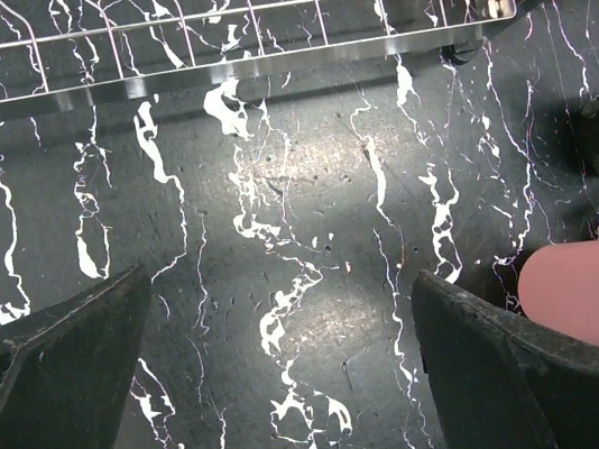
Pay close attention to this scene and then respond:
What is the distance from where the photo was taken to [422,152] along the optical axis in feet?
1.028

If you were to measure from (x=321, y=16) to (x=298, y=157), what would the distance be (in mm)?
97

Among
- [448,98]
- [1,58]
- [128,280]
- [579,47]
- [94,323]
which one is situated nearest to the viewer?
[94,323]

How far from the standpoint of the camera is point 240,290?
0.942 ft

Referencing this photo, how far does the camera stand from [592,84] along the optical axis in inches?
13.47

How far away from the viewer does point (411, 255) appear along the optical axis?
31.1 cm

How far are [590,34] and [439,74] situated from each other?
13.3 centimetres

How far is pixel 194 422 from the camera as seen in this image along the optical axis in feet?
0.921

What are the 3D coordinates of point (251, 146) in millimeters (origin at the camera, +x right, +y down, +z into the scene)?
(-31, -51, 289)

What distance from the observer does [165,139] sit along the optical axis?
27.8 cm

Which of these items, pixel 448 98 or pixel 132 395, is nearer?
pixel 132 395

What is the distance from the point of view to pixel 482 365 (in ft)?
0.317

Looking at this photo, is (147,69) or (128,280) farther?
(147,69)

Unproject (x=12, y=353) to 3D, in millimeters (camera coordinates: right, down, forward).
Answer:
(-51, 23, 76)

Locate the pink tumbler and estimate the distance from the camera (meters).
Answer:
(591, 290), 0.240 meters

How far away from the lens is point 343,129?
30.2 centimetres

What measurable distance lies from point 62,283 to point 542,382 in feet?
0.876

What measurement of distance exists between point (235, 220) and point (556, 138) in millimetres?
249
